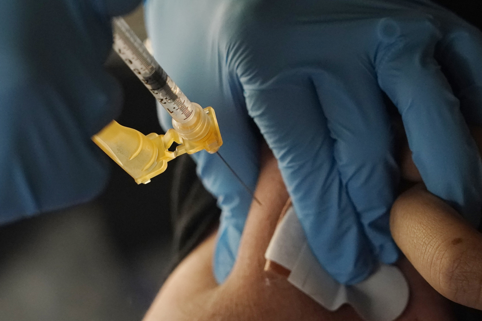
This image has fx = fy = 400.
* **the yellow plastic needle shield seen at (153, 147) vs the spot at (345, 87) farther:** spot at (345, 87)
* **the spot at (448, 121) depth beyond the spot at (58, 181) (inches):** 1.7
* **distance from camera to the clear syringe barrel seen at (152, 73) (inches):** 5.4
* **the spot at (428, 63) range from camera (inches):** 6.8
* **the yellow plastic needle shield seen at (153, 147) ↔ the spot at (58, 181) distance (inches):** 1.3
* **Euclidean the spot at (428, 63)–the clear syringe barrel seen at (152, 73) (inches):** 4.7
